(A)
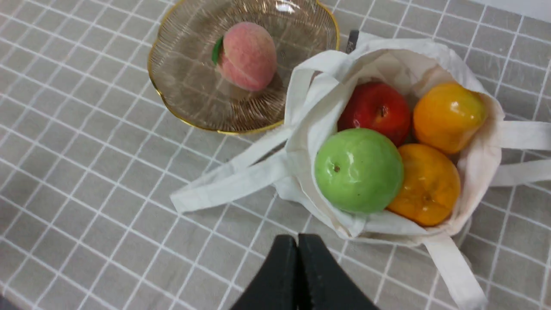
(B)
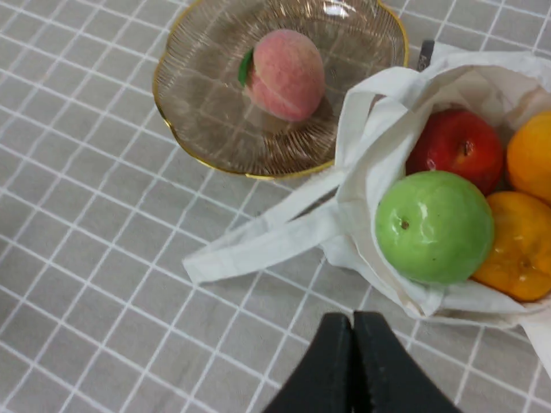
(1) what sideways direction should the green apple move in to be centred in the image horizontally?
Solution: Left.
